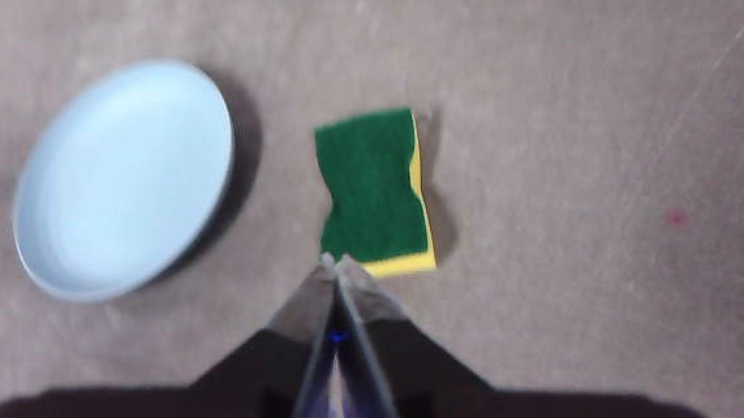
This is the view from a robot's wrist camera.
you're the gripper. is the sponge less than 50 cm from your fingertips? yes
